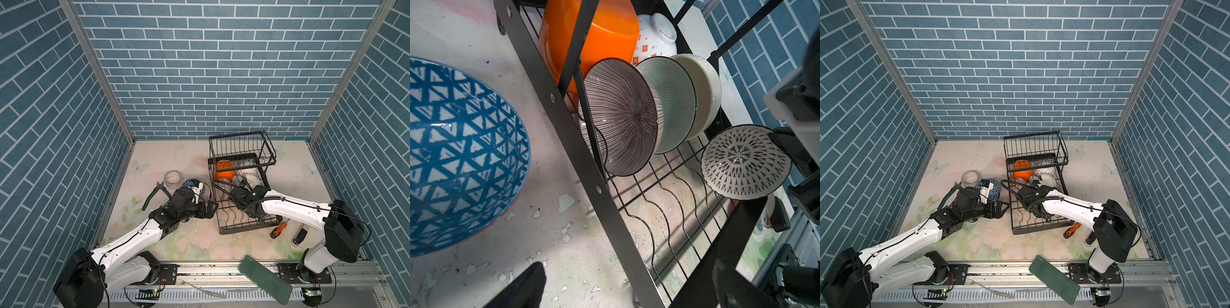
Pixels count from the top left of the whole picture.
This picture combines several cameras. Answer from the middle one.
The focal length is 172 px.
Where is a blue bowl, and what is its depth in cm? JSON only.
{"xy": [449, 149], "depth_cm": 14.6}
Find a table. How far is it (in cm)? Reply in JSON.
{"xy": [561, 240], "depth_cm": 19.1}
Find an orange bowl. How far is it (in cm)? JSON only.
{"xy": [595, 34], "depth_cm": 17.0}
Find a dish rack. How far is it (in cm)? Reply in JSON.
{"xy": [575, 144], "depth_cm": 16.8}
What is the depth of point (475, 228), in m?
0.108
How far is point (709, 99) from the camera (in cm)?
22.2
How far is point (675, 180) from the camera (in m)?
0.304
